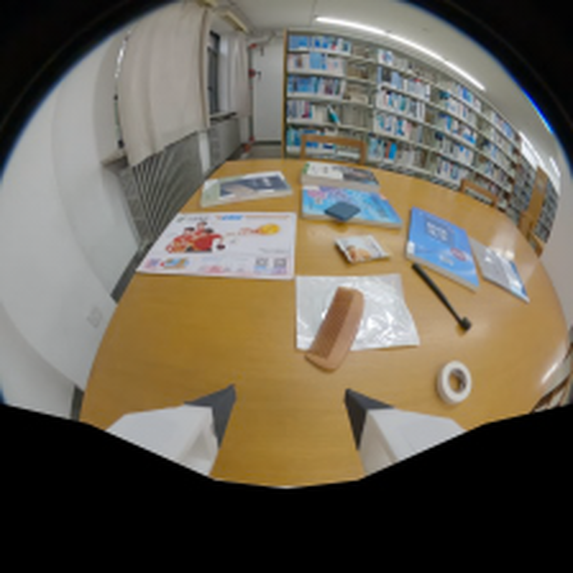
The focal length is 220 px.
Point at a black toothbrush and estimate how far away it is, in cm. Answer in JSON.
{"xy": [441, 298], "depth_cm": 33.8}
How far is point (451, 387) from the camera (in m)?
0.230
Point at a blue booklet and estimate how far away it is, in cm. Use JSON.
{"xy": [441, 246], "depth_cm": 43.7}
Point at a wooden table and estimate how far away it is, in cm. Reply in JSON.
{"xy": [193, 359], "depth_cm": 26.6}
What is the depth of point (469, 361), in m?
0.252
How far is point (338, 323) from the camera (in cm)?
30.2
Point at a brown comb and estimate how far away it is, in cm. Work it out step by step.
Location: (336, 331)
Edges: (324, 321), (354, 336)
Size in the image = sqrt((354 - 324)^2 + (336 - 321)^2) = 34 px
Actual size ≈ 4.6 cm
Distance from the camera = focal length * actual size / size in the image = 220 * 4.6 / 34 = 29.8 cm
